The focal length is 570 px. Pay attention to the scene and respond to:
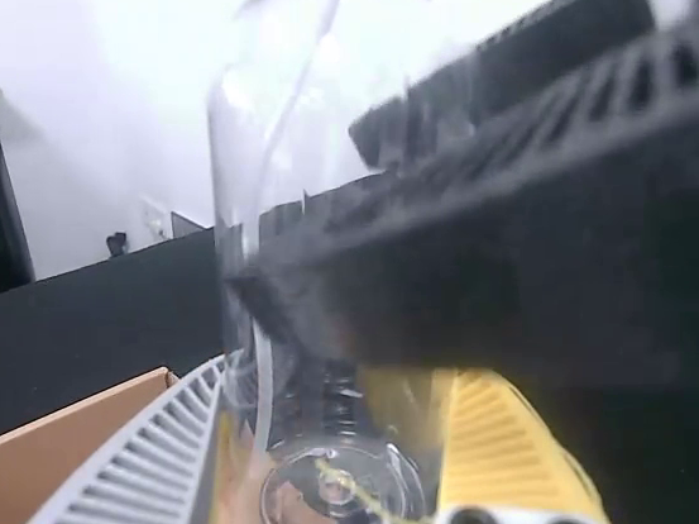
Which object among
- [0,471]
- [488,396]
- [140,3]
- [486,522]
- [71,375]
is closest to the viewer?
[486,522]

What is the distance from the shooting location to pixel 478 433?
9.7cm

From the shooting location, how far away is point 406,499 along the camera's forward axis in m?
0.10

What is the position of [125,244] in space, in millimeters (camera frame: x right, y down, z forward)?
(-753, -57, 1905)

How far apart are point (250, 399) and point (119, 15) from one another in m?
1.57

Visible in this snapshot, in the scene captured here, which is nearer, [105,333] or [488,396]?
[488,396]

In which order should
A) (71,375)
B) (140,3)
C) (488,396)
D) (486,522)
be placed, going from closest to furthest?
(486,522) → (488,396) → (71,375) → (140,3)

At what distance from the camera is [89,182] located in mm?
1827

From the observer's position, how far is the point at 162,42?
1.30m

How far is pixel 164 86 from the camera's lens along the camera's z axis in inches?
53.75

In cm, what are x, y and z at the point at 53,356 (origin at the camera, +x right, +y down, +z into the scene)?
(-18.4, 5.9, 35.1)

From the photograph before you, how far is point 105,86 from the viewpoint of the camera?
1.62m

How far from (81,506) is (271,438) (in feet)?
0.11

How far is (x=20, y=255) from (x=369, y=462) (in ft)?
6.63

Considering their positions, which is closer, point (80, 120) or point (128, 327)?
point (128, 327)

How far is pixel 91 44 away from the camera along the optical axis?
165.9 centimetres

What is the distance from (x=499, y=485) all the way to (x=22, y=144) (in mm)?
1969

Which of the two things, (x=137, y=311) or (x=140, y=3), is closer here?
(x=137, y=311)

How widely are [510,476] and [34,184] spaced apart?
2.00 meters

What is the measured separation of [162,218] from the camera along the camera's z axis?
5.404 feet

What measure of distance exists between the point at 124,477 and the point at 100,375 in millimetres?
275

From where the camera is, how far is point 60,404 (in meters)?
0.31

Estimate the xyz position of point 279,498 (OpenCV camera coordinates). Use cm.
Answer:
(-1.3, 4.3, 10.4)
